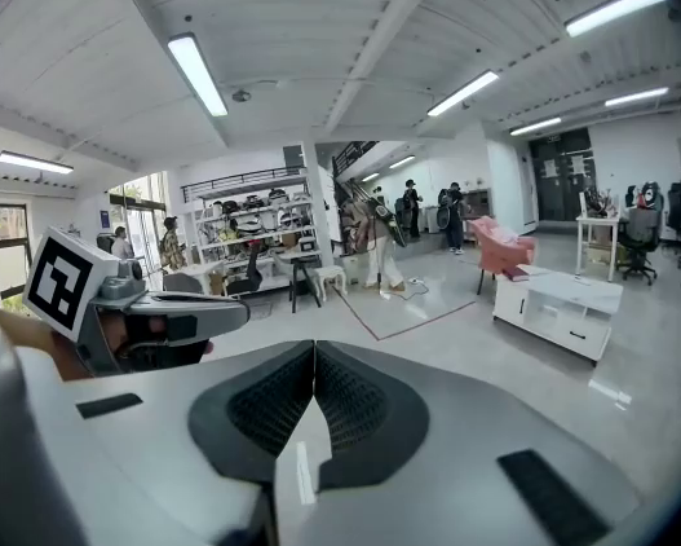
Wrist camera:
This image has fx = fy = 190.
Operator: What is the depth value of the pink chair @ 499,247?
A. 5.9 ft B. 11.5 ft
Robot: A.
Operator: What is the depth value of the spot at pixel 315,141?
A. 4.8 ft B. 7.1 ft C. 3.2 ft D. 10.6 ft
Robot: D.
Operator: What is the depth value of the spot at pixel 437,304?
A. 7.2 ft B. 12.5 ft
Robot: A.
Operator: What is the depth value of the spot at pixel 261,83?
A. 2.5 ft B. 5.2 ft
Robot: B.
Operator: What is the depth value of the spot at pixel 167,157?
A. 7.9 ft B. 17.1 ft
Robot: A.
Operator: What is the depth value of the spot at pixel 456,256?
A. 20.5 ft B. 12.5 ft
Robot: B.
